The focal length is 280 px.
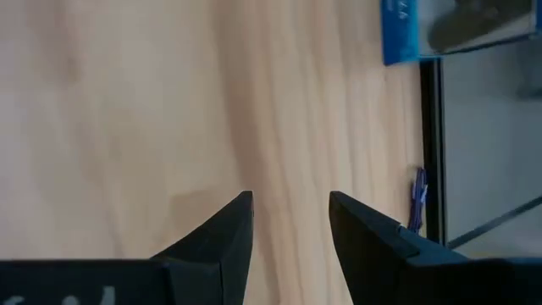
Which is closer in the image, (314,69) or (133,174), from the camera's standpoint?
(133,174)

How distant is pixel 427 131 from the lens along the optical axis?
15.33 inches

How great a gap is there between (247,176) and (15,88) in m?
0.194

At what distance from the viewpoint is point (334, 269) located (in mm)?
341

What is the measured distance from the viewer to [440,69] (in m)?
0.382

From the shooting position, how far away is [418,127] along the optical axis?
15.30 inches

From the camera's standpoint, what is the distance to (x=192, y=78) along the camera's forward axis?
248 millimetres

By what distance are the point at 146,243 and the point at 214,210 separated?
66 millimetres

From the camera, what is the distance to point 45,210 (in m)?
0.209

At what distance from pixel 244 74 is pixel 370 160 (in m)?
0.195

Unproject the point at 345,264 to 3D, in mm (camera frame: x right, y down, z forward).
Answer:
(25, 36, 88)

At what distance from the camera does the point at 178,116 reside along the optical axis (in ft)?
0.808

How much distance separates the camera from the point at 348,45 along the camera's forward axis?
1.054ft

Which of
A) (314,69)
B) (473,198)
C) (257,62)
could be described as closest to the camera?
(257,62)

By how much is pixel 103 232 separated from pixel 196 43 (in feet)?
0.595

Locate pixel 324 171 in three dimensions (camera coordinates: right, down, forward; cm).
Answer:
(6.4, 2.0, 32.1)

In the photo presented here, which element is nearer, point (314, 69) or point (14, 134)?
point (14, 134)

